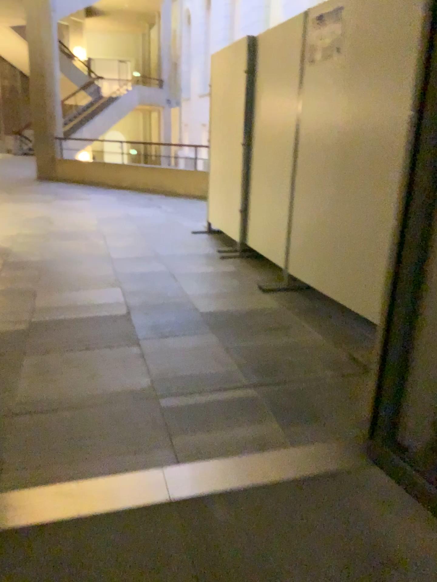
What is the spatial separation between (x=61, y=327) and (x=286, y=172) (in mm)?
1978

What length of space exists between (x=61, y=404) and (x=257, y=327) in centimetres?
132

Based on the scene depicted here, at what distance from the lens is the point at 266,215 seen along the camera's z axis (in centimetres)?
414

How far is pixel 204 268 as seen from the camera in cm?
426

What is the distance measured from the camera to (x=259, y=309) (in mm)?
3332

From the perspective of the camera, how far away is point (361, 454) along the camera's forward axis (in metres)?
1.83

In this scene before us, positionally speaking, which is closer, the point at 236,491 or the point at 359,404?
the point at 236,491

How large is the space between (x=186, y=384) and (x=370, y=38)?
205 cm

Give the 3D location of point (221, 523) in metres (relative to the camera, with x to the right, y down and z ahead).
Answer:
(0.01, 0.72, 1.48)

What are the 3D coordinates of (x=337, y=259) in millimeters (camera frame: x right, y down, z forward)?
(754, -161, 3092)

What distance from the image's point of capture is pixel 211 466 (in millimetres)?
1710

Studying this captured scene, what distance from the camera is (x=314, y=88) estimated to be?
10.5ft

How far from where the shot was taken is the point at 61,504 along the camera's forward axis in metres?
1.57

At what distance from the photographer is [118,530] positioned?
1443mm

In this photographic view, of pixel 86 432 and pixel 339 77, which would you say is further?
pixel 339 77

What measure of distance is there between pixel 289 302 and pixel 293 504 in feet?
6.68

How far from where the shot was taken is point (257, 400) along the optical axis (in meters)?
2.18

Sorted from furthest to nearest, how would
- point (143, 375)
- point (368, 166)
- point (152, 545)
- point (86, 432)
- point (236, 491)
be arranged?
point (368, 166), point (143, 375), point (86, 432), point (236, 491), point (152, 545)

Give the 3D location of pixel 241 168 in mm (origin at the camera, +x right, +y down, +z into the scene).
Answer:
(224, -1104, 4633)

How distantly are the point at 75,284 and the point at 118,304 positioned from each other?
0.59 m

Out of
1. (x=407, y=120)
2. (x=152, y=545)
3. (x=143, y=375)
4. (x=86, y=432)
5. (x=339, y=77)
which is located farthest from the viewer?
(x=339, y=77)

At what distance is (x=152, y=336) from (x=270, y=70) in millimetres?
2398

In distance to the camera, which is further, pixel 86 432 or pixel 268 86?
pixel 268 86
